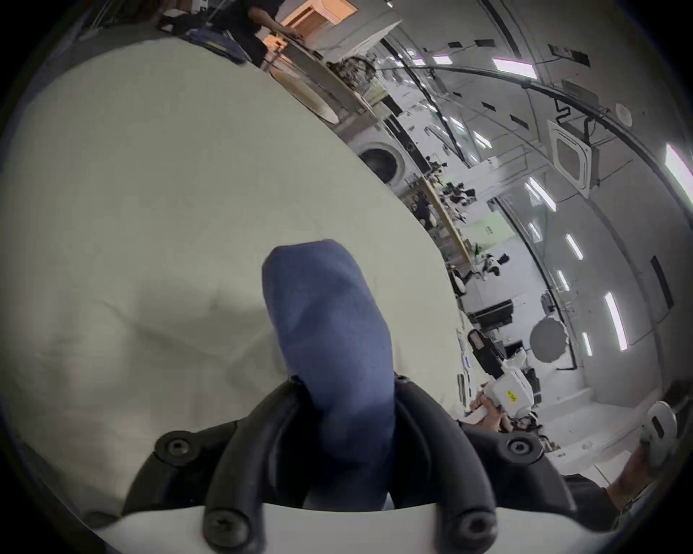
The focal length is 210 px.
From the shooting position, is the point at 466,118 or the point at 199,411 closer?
the point at 199,411

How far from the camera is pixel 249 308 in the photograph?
0.766 ft

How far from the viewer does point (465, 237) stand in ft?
16.147

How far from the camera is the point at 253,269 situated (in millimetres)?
256

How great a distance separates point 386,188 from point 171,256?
1.076 metres

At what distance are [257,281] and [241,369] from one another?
115 millimetres

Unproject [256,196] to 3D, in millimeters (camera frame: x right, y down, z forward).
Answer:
(-147, -132, 299)

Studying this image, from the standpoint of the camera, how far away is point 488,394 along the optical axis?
1.128 feet

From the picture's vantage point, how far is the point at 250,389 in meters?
0.190

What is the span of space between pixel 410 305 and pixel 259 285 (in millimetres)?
509

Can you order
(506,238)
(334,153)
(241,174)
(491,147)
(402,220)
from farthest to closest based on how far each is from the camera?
(491,147) → (506,238) → (402,220) → (334,153) → (241,174)

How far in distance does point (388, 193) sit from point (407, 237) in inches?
10.83

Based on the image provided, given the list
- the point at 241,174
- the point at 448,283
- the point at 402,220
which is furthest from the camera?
the point at 448,283

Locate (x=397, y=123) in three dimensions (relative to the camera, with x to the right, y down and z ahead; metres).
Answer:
(0.354, -1.076, 1.148)

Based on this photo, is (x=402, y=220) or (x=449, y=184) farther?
(x=449, y=184)

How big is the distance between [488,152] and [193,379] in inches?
351.12

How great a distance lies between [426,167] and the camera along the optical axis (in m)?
1.438

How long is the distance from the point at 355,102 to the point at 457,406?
1874 millimetres

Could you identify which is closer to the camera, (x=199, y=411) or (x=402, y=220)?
(x=199, y=411)

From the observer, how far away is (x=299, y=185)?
0.407m

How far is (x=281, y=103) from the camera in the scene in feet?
1.668

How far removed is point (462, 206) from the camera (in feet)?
13.394

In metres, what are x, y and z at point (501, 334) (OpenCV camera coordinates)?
(6.448, 2.367, 6.801)
